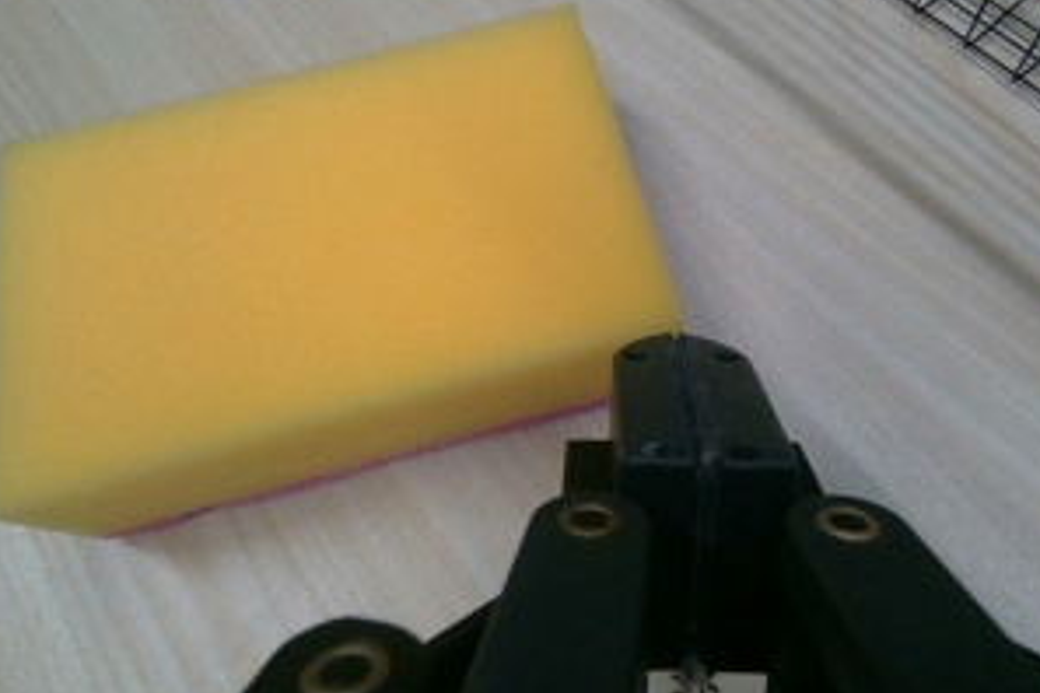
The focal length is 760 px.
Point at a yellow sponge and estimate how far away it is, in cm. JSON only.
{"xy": [327, 267], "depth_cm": 12.2}
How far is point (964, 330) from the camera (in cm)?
14.1
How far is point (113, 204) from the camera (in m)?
0.130
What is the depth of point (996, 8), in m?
0.169
